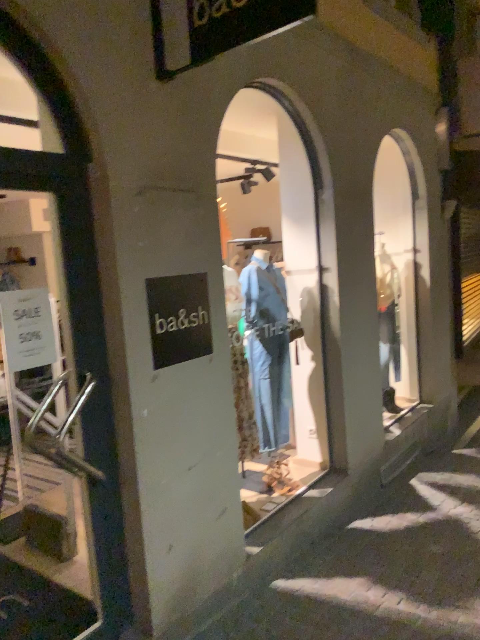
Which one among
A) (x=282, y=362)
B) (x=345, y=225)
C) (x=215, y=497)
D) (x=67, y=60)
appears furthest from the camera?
(x=345, y=225)

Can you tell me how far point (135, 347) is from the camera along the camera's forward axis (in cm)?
222

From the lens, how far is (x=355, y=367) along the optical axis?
12.9ft

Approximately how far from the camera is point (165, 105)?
236 cm

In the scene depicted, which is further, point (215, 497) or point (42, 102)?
point (215, 497)

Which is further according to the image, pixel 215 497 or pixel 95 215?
pixel 215 497

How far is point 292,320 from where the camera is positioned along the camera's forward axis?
3.76 m

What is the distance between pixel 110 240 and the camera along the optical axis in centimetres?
214

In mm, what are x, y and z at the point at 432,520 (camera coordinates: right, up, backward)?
(1315, -1407, -3611)

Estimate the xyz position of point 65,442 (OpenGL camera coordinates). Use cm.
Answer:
(-67, -50, -204)

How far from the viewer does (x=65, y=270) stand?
215 cm

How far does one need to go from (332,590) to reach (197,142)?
240 centimetres

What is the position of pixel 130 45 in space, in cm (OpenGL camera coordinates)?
(-45, 110, -218)

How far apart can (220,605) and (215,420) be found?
92 centimetres

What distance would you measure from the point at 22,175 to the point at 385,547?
2887mm

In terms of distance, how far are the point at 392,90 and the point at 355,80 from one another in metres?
0.84

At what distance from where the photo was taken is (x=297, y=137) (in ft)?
11.9

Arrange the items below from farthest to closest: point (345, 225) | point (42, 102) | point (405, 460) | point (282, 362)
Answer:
point (405, 460)
point (345, 225)
point (282, 362)
point (42, 102)

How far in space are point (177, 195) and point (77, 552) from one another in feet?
6.67

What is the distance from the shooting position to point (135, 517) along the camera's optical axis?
7.41 ft

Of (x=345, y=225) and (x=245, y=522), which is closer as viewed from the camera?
(x=245, y=522)

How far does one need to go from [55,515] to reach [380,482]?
2508mm

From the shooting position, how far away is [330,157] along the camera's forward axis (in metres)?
3.64
